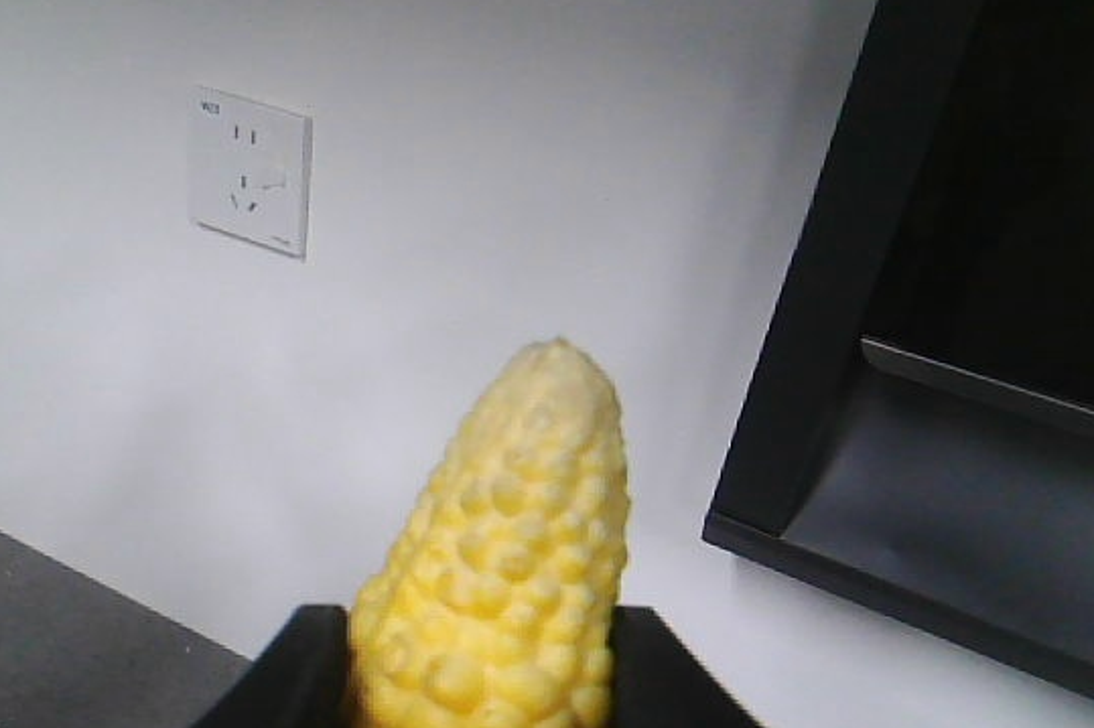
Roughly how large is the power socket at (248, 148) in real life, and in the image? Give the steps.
True size: about 8.6 cm
Edges: (245, 237), (251, 101)
Apparent size = sqrt((251 - 245)^2 + (237 - 101)^2) = 136 px
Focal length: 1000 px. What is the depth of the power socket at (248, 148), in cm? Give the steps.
Distance = focal length * true size / apparent size = 1000 * 8.6 / 136 = 63.2 cm
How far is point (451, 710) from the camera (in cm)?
9.5
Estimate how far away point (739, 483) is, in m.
0.484
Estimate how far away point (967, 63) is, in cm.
36.7
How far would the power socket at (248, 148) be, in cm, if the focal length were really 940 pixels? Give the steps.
Distance = focal length * true size / apparent size = 940 * 8.6 / 136 = 59.4 cm
